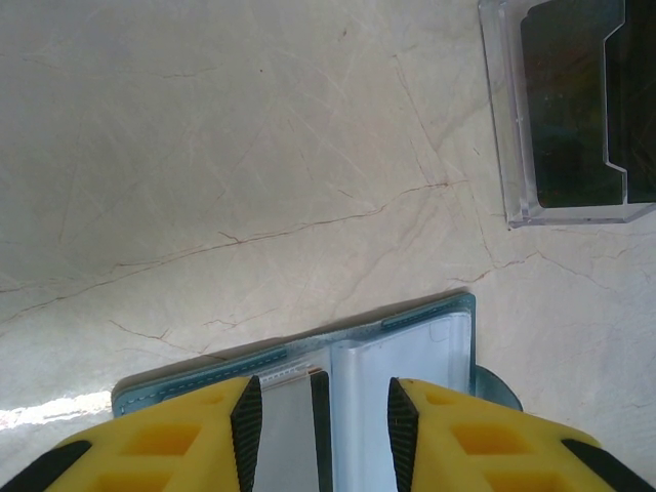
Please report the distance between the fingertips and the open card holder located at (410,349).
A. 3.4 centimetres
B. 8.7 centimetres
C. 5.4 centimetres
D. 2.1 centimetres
B. 8.7 centimetres
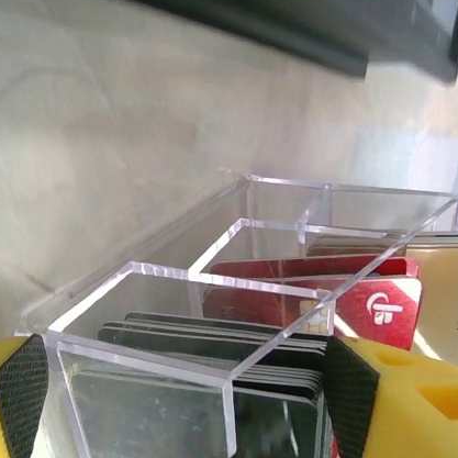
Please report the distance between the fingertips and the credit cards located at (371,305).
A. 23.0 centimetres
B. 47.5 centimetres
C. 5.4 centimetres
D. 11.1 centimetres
C. 5.4 centimetres
